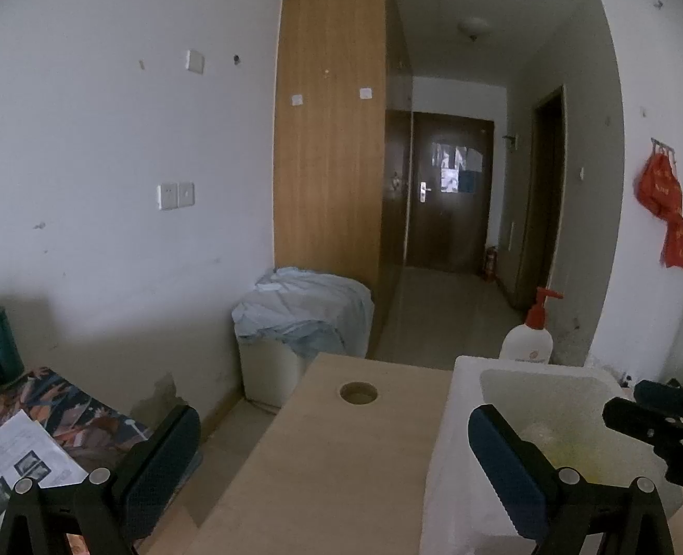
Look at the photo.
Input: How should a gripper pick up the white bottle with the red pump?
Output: Grip its body, not the pump.
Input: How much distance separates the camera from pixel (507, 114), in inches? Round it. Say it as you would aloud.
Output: one hundred twenty-six inches
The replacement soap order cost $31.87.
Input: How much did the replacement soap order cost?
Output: $31.87
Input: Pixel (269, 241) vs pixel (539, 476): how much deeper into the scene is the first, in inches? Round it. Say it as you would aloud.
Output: sixty-four inches
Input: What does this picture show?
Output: It shows a room with a light wooden surface and a white foam box in front of robot grippers, with a hallway leading to a dark door behind.
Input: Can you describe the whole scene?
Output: Dark gripper fingers reach in from the bottom of the view, over a light wooden surface with a round hole and an open white box. A bin covered with a pale bag stands by a tall wooden cabinet, and a red bag hangs on the right wall. A hallway with a shiny floor runs back to a dark brown door.
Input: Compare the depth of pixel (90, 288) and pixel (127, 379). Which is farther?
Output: pixel (127, 379)
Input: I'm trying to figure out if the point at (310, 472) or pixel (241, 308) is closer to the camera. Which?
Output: the point at (310, 472)
